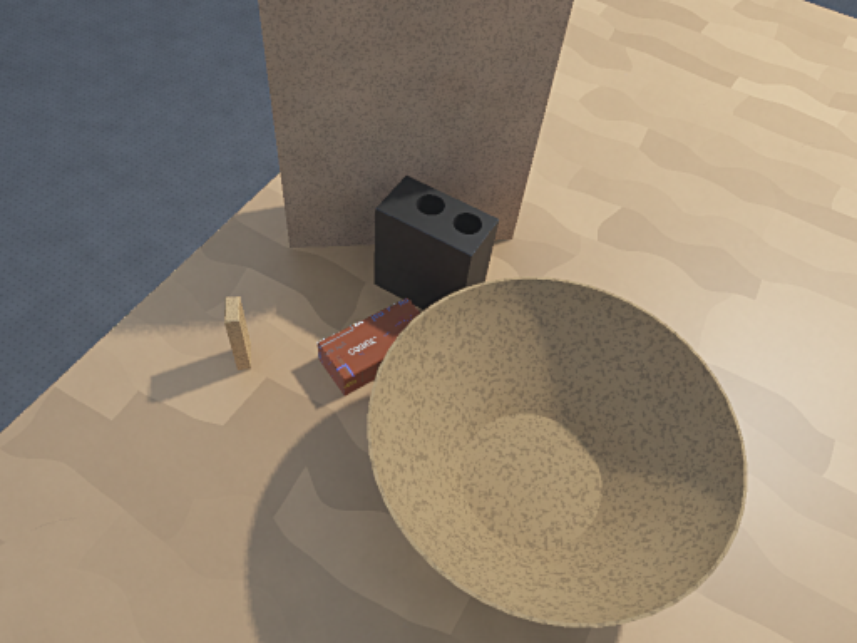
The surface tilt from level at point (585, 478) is 0°.
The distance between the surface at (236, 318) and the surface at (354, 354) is 7.8 centimetres.
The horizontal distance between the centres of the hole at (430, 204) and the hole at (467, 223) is 2.8 centimetres.
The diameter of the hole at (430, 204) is 1.9 centimetres.
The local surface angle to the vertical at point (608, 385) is 42°.
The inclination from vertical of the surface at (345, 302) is 90°.
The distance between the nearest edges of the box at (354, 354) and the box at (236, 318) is 4.5 centimetres.
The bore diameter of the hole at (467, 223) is 1.9 centimetres.
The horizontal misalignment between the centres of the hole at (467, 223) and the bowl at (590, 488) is 14.8 centimetres.
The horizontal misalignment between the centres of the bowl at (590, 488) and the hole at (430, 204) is 17.0 centimetres.
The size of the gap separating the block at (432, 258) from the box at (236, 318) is 10.0 centimetres.
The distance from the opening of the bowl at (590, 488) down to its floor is 7.1 centimetres.
